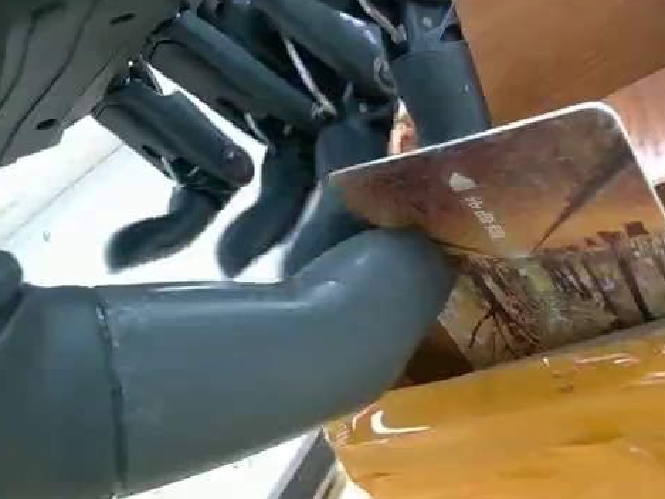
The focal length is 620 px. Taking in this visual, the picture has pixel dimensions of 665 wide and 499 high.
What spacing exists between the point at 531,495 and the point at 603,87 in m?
0.15

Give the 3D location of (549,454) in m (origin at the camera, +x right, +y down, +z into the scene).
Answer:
(0.032, 0.031, 0.089)

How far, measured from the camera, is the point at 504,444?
9.2 cm

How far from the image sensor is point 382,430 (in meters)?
0.10

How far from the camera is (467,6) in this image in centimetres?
19.8

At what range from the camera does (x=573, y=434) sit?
0.09 metres

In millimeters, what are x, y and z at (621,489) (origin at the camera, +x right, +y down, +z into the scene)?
(43, 36, 87)

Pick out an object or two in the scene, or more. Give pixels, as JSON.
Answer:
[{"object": "picture card", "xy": [540, 240]}]

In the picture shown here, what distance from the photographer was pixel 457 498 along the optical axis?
102 mm

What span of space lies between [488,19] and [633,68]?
0.164 feet

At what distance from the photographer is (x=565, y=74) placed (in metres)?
0.20

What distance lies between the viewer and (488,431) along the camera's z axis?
92mm

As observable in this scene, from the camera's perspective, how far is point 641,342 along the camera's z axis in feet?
0.25
